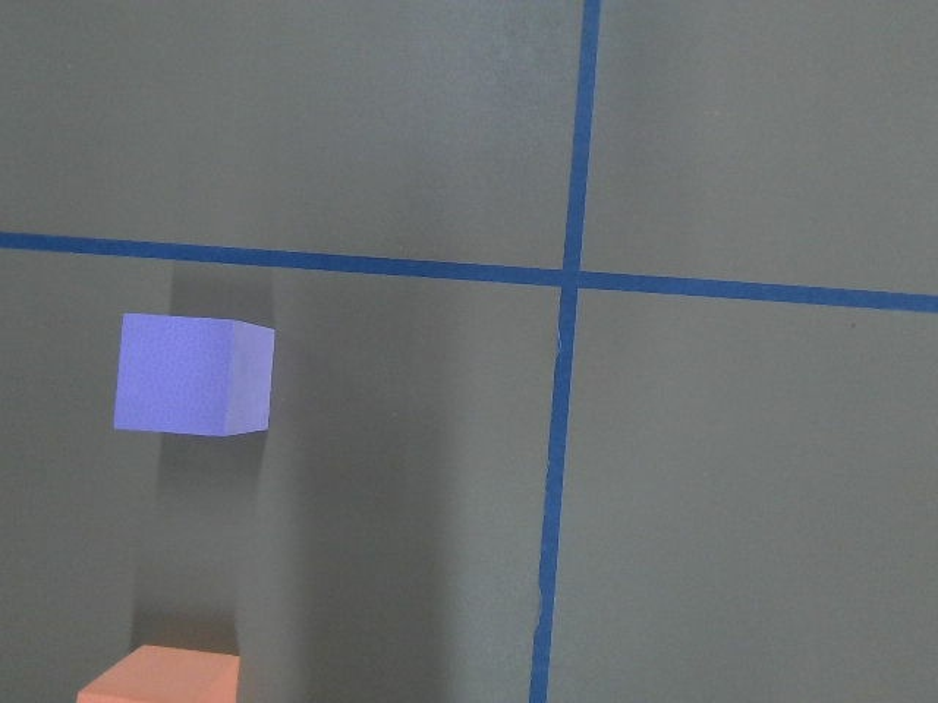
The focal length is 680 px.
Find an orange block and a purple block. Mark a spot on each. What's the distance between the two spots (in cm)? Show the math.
Orange block: at (154, 674), depth ≈ 37.3 cm
Purple block: at (194, 374), depth ≈ 35.0 cm
Gap in the image plane ≈ 17.0 cm
Depth gap = 37.3 − 35.0 = 2.3 cm
Straight-line distance = √(gap in the image plane² + depth gap²) = √(17.0² + 2.3²) = 17.2 cm
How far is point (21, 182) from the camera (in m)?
0.423
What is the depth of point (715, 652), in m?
0.390
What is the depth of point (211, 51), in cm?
41.9
